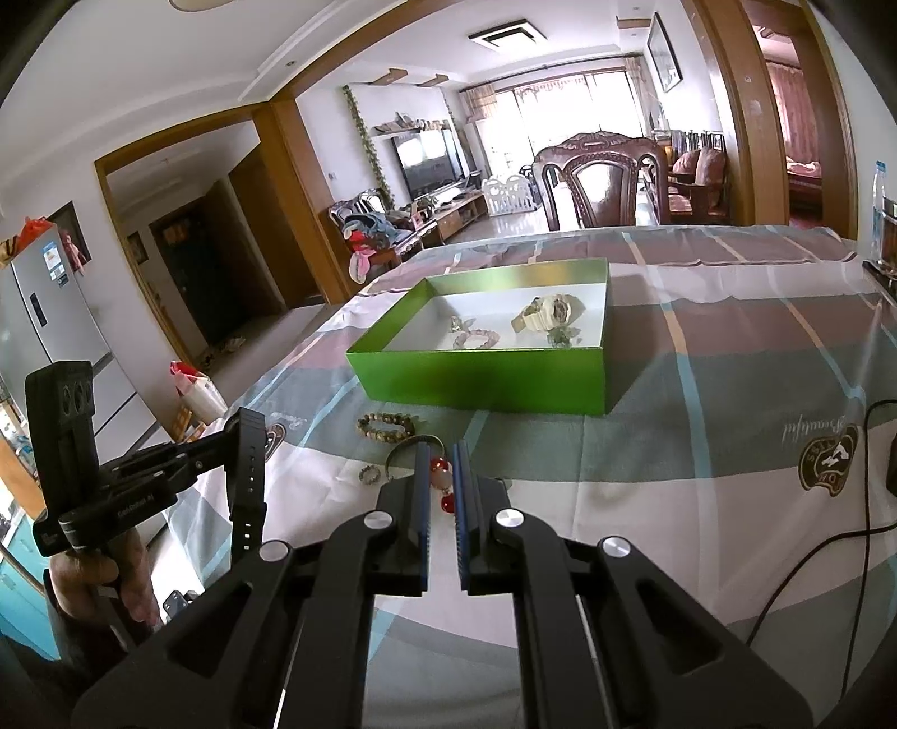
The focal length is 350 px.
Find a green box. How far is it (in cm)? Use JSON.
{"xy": [543, 378], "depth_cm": 28.4}
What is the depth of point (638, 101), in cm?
360.0
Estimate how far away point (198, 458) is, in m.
0.173
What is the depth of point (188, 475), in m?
0.159
